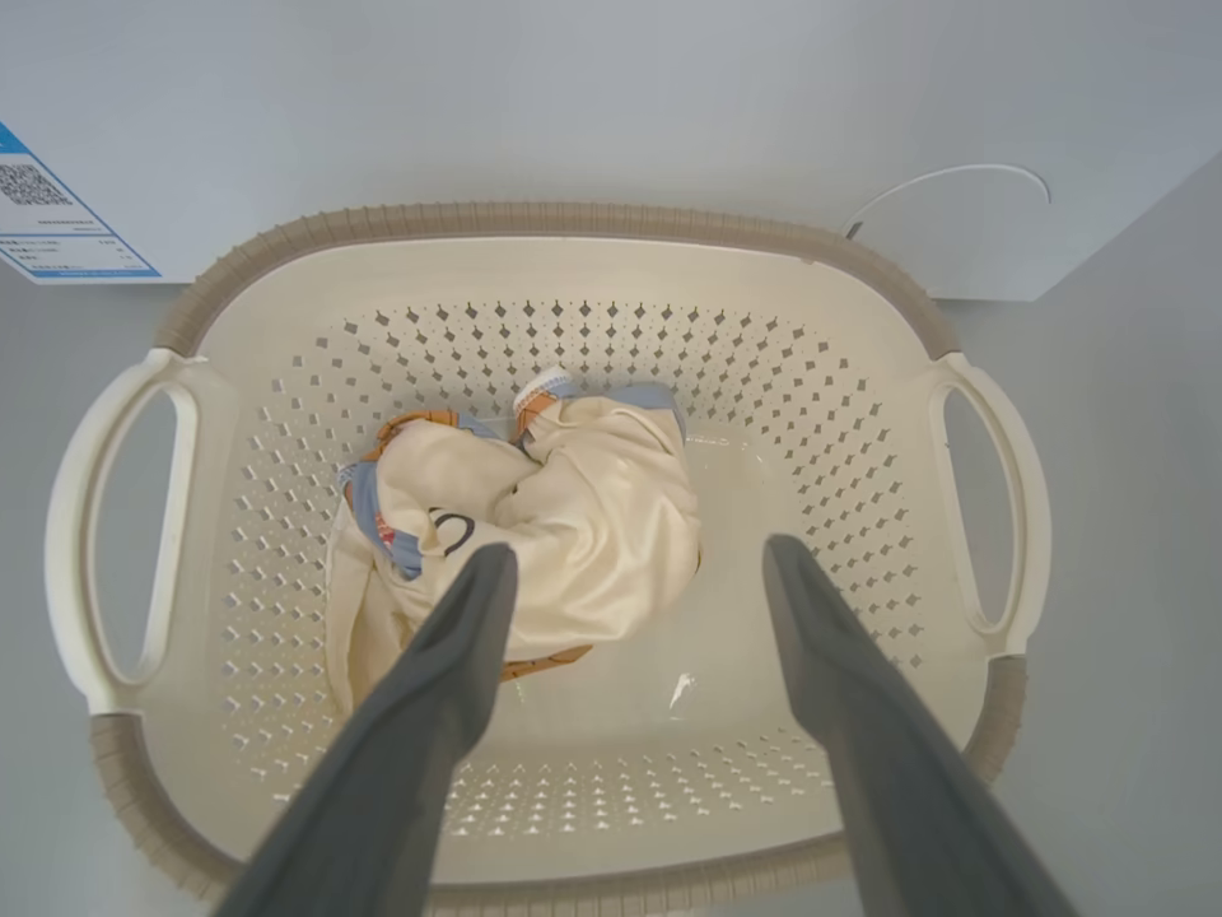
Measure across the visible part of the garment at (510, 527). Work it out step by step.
Actual size ≈ 15.5 cm
Endpoints: (330, 564), (692, 491)
Size in pixels = sqrt((692 - 330)^2 + (564 - 491)^2) = 369 px
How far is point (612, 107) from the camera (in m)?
0.227
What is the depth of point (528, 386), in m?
0.283
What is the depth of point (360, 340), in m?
0.252
